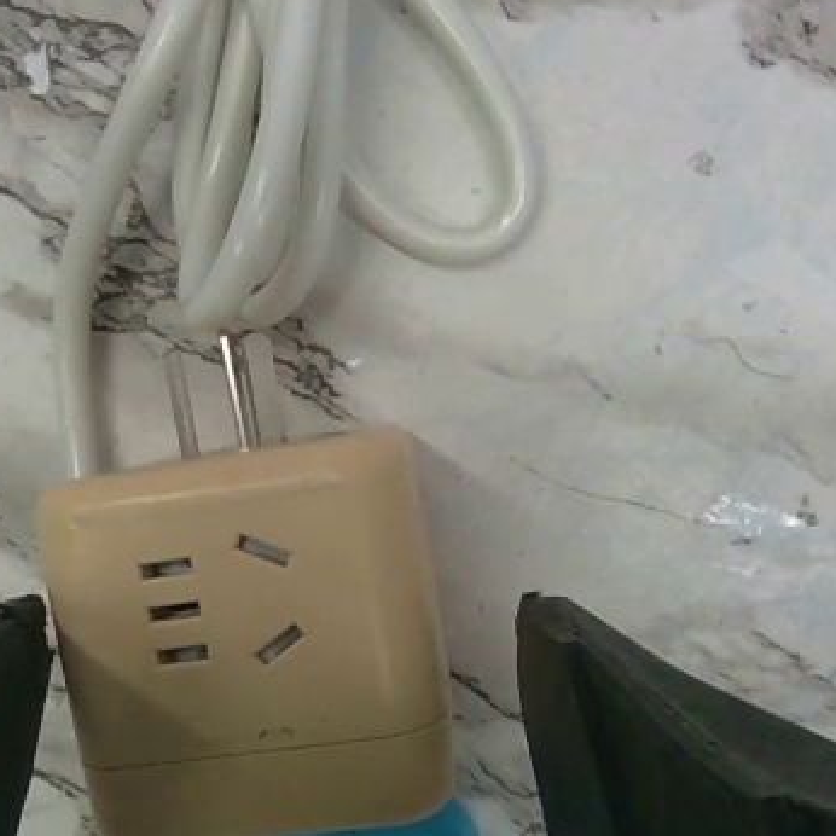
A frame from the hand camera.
How long would a straight line from the tan plug at pixel column 245, row 593 to the marble at pixel column 759, row 407 be? In centimetres, please. Round it. Say it as you would aloud. Answer: Eleven centimetres
Who's closer to the camera, the marble or the tan plug? Answer: The tan plug
For a two-finger grasp, how wide is the tan plug? In centimetres, please. Round it. Say it as you would aloud. Answer: Six centimetres
